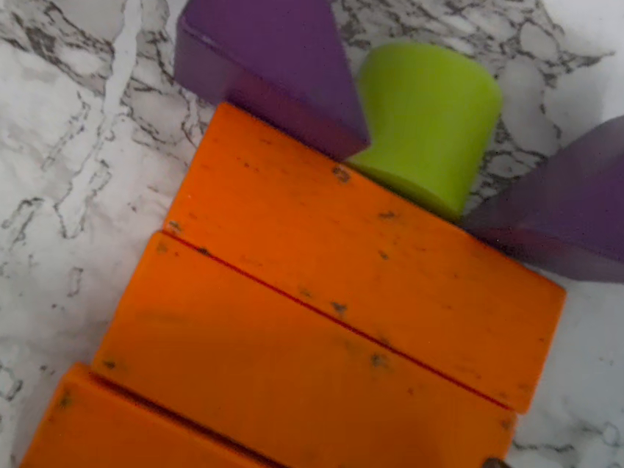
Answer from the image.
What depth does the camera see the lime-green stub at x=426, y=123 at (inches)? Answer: ~4.5 inches.
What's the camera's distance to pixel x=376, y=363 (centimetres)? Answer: ~10.9 centimetres.
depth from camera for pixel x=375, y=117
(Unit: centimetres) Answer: ~11.5 centimetres.
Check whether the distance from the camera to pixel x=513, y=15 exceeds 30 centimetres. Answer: No.
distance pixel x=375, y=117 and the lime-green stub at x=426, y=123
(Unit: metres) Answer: ~0.011 metres.
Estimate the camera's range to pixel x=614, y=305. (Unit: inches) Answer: ~5.7 inches.
